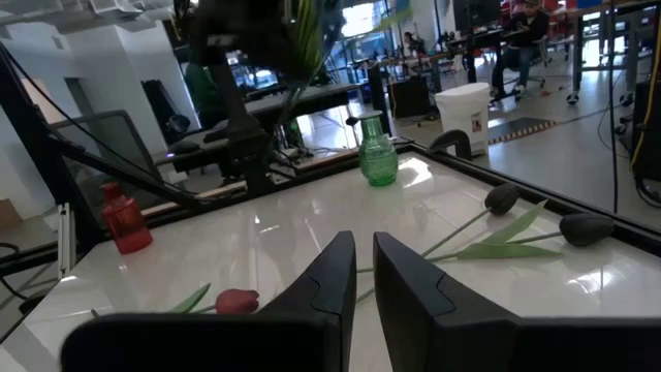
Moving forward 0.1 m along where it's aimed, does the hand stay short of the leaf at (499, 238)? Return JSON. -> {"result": true}
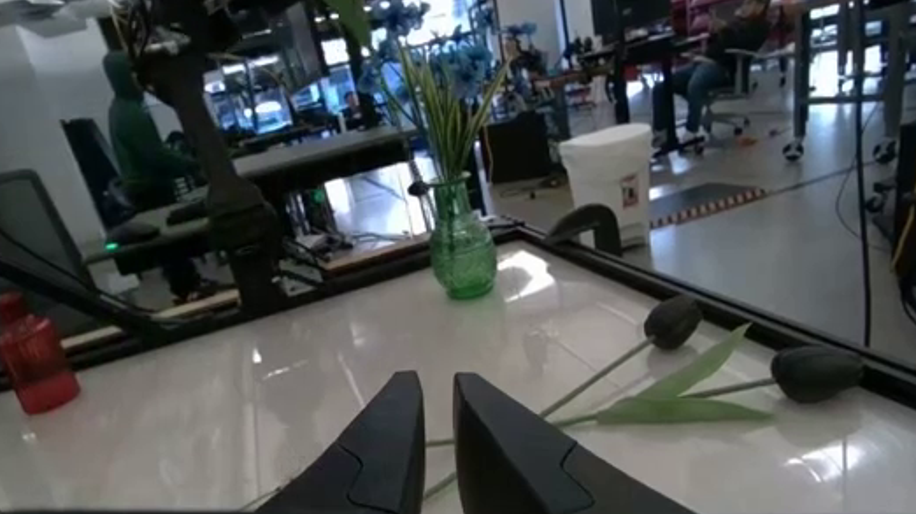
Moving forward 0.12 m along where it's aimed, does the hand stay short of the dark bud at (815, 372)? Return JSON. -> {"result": true}
